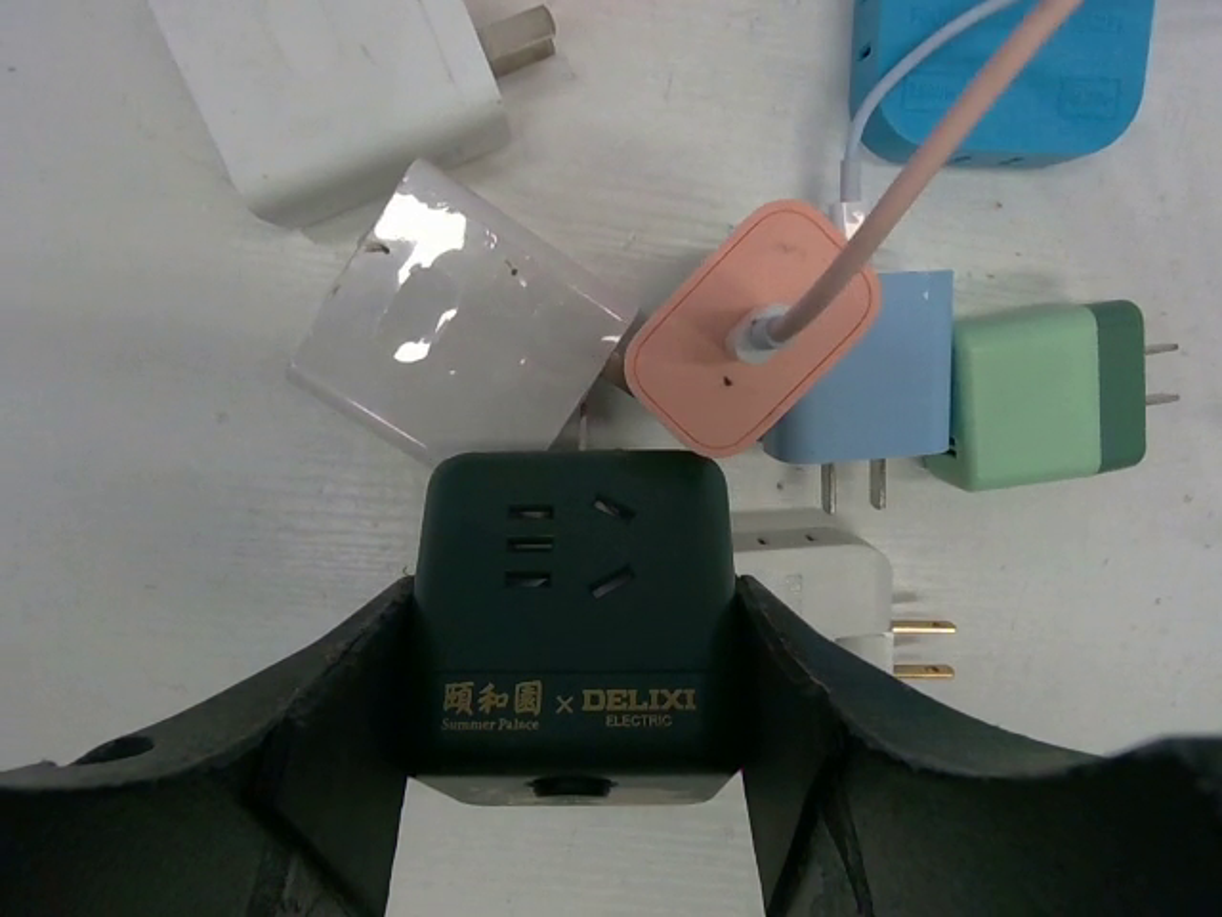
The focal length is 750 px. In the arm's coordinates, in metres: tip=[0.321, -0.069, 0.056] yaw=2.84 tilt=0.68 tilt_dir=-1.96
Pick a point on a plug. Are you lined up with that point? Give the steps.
Plug: at (1051, 400)
Going straight down, the gripper lands at: (582, 587)
Error right in the picture ≈ 0.109 m
Error up in the picture ≈ 0.035 m
Picture right, in the arm's axes = (cos(yaw), sin(yaw)) = (cos(2.84), sin(2.84)) = (-0.955, 0.297)
Picture up, in the arm's axes = (-sin(yaw), cos(yaw)) = (-0.297, -0.955)
Move = error right × picture right + error up × picture up = 0.109 × (-0.955, 0.297) + 0.035 × (-0.297, -0.955) = (-0.114, -0.001) m
Goal = tip + move = (0.321, -0.069) + (-0.114, -0.001) = (0.207, -0.070) m
Length of the move = √((-0.114)² + (-0.001)²) = 0.114 m
Lined up (within 0.02 m)? 0.114 ≥ 0.02, so no
